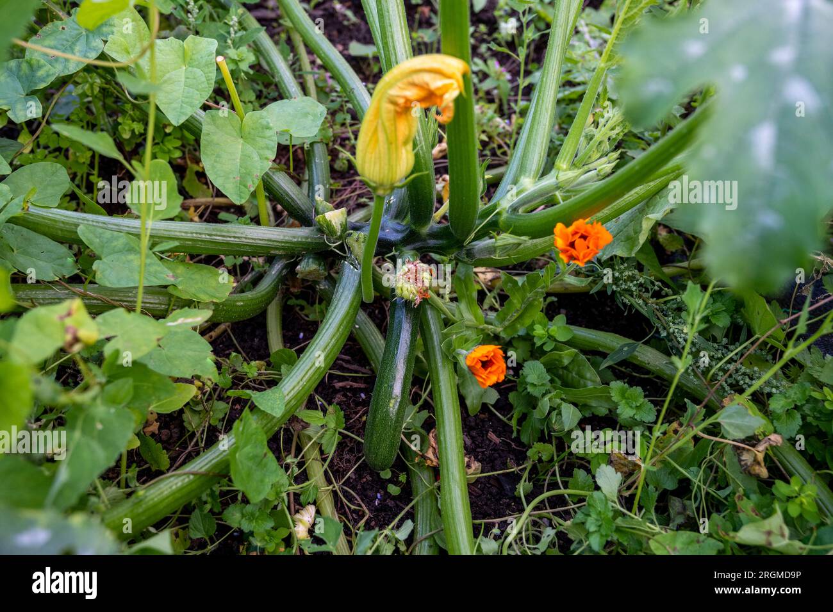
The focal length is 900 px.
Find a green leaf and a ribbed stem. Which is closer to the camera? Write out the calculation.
Green leaf: at (88, 448), depth ≈ 62.7 cm
Ribbed stem: at (218, 454), depth ≈ 79.1 cm
Comparison: 62.7 < 79.1
Answer: green leaf
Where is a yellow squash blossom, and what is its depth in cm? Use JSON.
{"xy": [400, 115], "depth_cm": 68.7}
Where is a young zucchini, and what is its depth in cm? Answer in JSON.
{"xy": [391, 387], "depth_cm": 86.3}
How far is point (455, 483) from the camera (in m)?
0.850
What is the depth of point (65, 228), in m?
0.845
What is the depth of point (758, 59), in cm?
55.3
